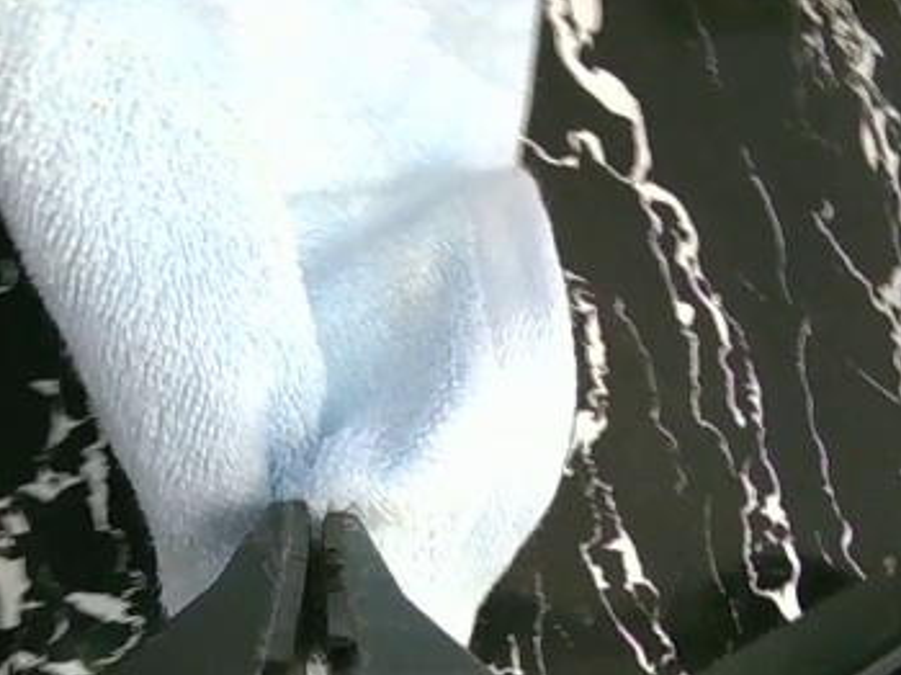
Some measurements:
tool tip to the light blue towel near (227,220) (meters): 0.052
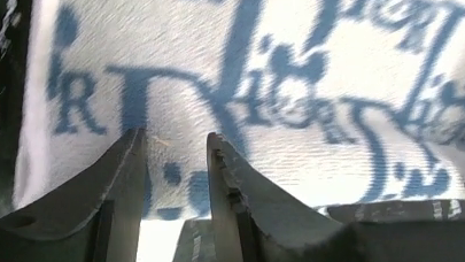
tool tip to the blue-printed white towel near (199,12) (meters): 0.047
